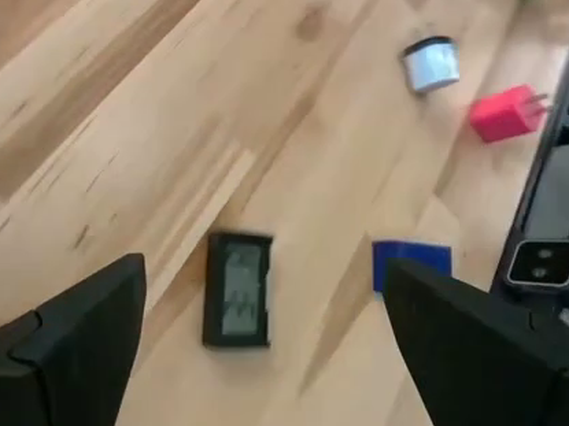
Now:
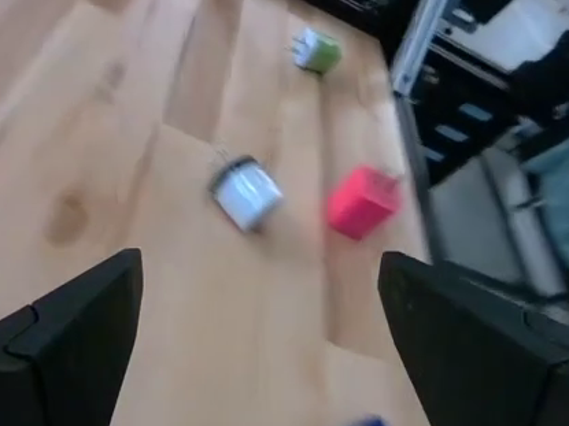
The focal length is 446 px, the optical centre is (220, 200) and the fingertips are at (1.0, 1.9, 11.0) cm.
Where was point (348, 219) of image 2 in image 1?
[487, 124]
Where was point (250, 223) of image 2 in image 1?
[420, 89]
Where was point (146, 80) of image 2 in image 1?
out of view
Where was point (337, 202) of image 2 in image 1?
[484, 107]
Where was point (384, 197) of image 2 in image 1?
[529, 118]
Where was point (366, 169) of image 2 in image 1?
[528, 90]
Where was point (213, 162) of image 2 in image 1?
[413, 29]
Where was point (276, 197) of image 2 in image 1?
[453, 78]
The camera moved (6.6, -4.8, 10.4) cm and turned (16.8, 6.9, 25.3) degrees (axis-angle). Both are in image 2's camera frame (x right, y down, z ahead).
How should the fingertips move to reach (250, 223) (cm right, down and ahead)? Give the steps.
Match in image 1: (420, 89)
Lens distortion: small
Without the rotation = (420, 89) rotated by (-16.8, -6.9, -25.3) degrees = (319, 163)
Disparity in x = 319 − 250 = 69 px
Pixels from centre = 319 − 220 = 99 px
Depth = (focal length × move right − pixels from centre × move ahead) ÷ disparity = (446 × 6.6 − 99 × 10.4) ÷ 69 = (2943.6 − 1029.6) ÷ 69 = 1914 ÷ 69 = 27.7 cm
Right of the camera = (x − centre x) × depth ÷ focal length = (250 − 220) × 27.7 ÷ 446 = 1.9 cm
Down from the camera = (y − centre y) × depth ÷ focal length = (223 − 200) × 27.7 ÷ 446 = 1.4 cm
From the fingertips = (right, down, depth) − fingertips = (1.9, 1.4, 27.7) − (1.0, 1.9, 11.0) = (0.9, -0.5, 16.7) cm
Between the fingers? no
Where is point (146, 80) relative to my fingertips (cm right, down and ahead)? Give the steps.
Match in image 1: out of view, so can't triangulate
Depth ≈ 32.6 cm
Right of the camera ≈ -5.5 cm
Down from the camera ≈ -8.9 cm
From the fingertips = (right, down, depth) − fingertips = (-5.5, -8.9, 32.6) − (1.0, 1.9, 11.0) = (-6.5, -10.8, 21.6) cm
Between the fingers? no
